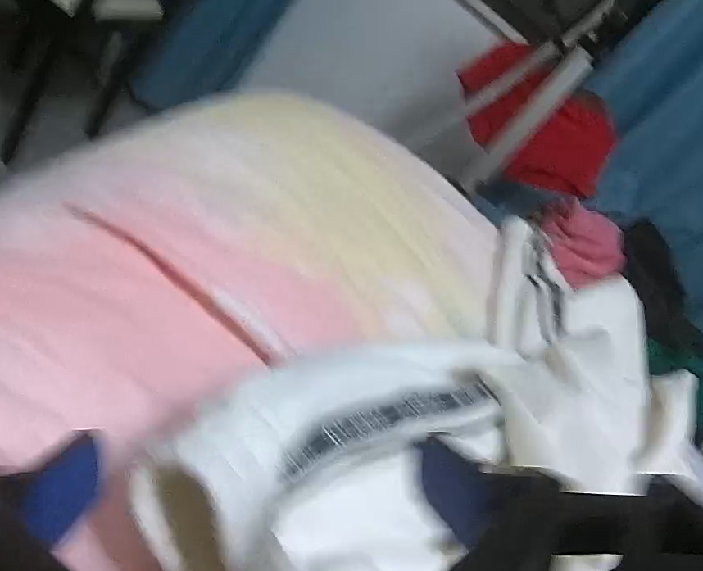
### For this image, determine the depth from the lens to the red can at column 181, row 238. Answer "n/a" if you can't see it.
n/a

